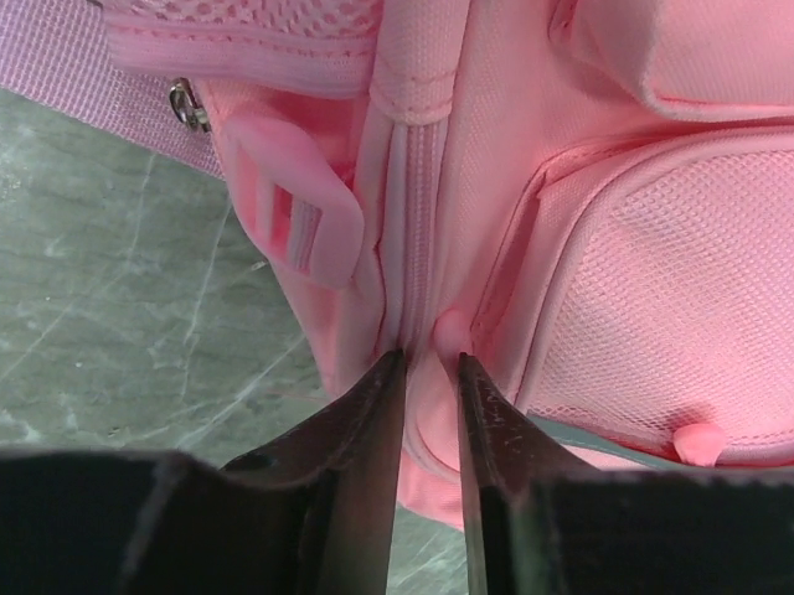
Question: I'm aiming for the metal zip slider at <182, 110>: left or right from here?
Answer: left

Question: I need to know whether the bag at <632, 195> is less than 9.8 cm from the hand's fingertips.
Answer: yes

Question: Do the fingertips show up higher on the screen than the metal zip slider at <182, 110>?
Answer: no

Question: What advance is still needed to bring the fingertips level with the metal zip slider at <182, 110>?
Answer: 47 mm

